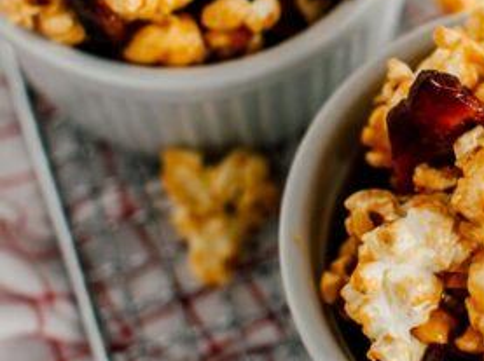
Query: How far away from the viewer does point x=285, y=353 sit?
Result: around 48.0 centimeters
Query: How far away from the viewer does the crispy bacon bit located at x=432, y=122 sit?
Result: around 40.7 centimeters
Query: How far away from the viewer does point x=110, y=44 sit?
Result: around 45.0 centimeters
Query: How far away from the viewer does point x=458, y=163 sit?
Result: around 40.7 centimeters
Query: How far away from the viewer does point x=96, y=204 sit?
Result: around 49.5 centimeters
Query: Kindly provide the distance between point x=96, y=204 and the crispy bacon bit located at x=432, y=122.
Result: around 11.8 centimeters
